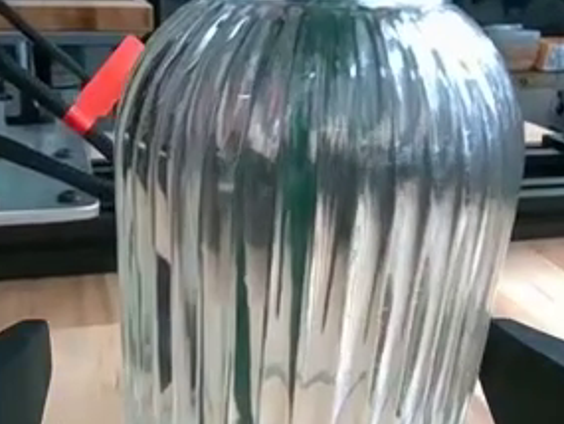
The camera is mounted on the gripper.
the point at (402, 294) z-depth - 8.3 cm
direct distance the point at (402, 294)–the point at (161, 312) - 3.2 cm
the point at (74, 42) z-depth - 113.6 cm
camera depth of the point at (8, 240) - 21.1 cm
distance between the point at (74, 42) and the point at (345, 147) - 116.6 cm
sensor-to-point at (343, 274) distance - 7.9 cm
